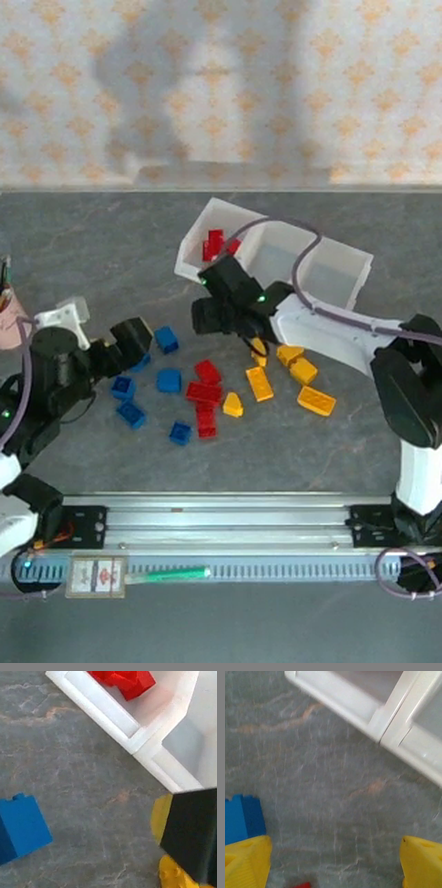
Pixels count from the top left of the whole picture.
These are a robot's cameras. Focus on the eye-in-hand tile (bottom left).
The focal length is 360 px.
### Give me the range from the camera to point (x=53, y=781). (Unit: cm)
about 32.8 centimetres

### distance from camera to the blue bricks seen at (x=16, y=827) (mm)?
about 253 millimetres

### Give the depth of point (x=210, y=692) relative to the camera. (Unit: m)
about 0.483 metres

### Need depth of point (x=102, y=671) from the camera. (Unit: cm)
about 39.8 centimetres

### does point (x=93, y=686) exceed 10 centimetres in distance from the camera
yes

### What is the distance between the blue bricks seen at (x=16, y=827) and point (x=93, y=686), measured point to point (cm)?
about 16.4 centimetres

